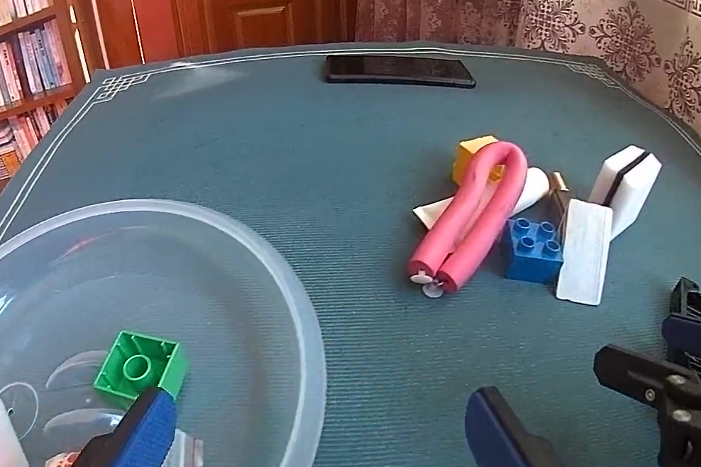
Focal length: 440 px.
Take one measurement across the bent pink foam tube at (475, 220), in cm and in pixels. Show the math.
Actual size ≈ 3.2 cm
Opposite edges: (449, 204), (498, 234)
Size in the image = √((498 - 449)² + (234 - 204)²) = 57 px
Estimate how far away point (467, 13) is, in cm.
69.4
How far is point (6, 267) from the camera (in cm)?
21.0
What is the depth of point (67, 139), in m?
0.38
